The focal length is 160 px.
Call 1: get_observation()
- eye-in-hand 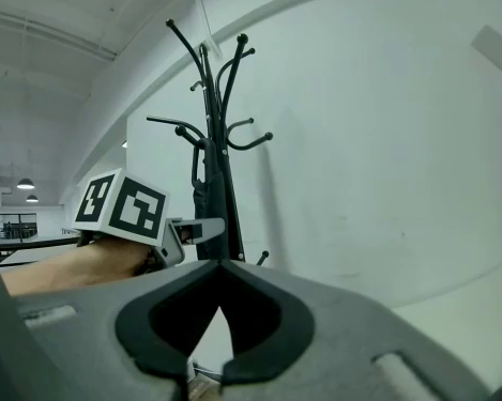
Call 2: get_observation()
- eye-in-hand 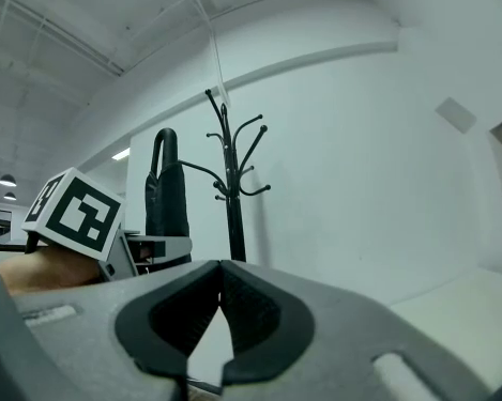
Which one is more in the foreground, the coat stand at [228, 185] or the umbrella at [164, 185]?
the umbrella
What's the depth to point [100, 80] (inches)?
62.9 in
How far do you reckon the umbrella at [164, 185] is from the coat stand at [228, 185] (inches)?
14.5 in
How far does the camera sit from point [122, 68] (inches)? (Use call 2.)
57.0 in
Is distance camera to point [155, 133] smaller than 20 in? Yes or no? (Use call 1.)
no
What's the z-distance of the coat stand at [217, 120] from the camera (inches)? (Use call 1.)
14.8 in
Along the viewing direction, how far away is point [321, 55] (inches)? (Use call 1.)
20.1 in
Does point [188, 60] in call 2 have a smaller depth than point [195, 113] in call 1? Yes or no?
no
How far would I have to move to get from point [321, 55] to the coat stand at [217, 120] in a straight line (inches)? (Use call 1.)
22.7 in
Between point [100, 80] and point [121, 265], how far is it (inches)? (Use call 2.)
140.9 in
